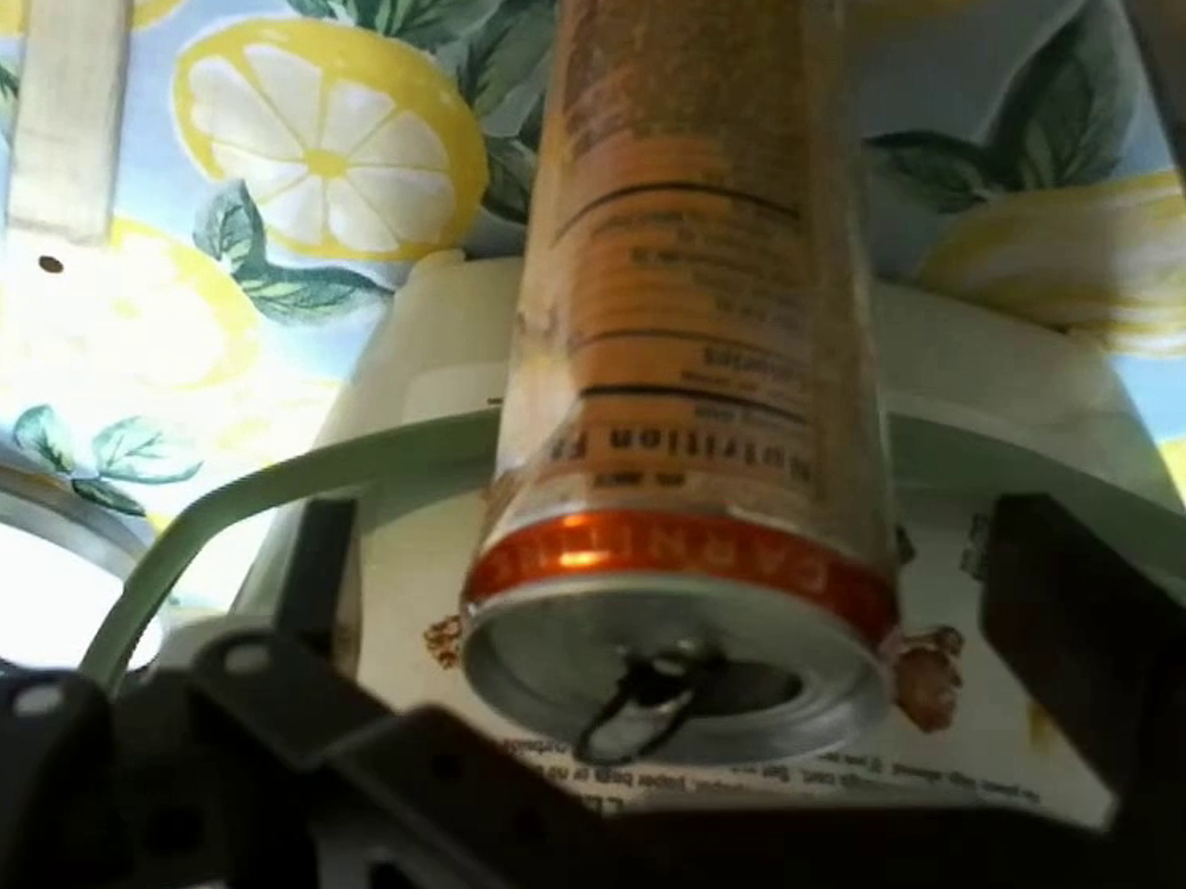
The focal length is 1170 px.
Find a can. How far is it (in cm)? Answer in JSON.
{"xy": [683, 603], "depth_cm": 13.5}
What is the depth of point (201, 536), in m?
0.23
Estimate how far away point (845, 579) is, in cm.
13.7
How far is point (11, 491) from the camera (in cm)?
43.0
